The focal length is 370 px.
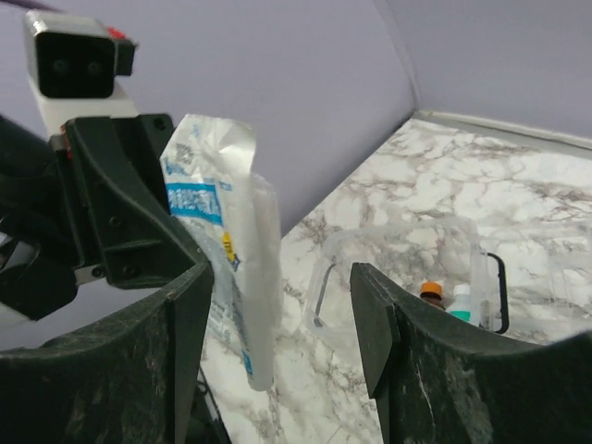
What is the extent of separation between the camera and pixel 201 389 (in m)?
0.651

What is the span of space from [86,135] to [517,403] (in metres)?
0.223

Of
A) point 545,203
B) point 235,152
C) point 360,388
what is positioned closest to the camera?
point 235,152

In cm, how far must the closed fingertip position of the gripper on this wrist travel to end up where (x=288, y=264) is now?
60.4

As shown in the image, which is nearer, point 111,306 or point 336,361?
point 336,361

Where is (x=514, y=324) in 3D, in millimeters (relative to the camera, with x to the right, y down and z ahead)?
(280, 130, 465)

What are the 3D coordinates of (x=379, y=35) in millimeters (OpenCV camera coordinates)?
(173, -397, 763)

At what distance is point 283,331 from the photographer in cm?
64.6

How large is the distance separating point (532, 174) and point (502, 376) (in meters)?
0.662

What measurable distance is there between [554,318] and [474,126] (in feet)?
1.416

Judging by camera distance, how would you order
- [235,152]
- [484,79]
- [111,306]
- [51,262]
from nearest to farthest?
[235,152] → [51,262] → [484,79] → [111,306]

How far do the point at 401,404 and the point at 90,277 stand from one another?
20.1 centimetres

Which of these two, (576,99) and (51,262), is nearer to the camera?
(51,262)

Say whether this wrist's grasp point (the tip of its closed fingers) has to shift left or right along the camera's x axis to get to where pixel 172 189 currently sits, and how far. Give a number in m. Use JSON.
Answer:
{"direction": "left", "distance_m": 0.053}

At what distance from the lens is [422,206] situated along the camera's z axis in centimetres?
66.9

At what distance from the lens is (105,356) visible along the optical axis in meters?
0.064

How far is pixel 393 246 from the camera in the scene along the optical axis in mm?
642

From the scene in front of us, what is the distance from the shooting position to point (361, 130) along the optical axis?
2.759ft

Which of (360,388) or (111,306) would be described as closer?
(360,388)

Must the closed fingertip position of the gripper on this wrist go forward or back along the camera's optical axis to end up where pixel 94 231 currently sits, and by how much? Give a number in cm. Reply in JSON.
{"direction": "forward", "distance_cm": 6.0}

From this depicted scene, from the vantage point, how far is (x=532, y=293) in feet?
1.567

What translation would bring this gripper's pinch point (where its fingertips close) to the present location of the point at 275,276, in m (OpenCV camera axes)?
(-0.002, 0.003, -0.004)

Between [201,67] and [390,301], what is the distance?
0.633 meters

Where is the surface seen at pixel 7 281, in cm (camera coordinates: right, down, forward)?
(-22.6, 4.5, 28.1)

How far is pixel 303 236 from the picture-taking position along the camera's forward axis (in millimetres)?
782

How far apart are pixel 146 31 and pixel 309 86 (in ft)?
1.024

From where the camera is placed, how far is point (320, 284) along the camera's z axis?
0.670 meters
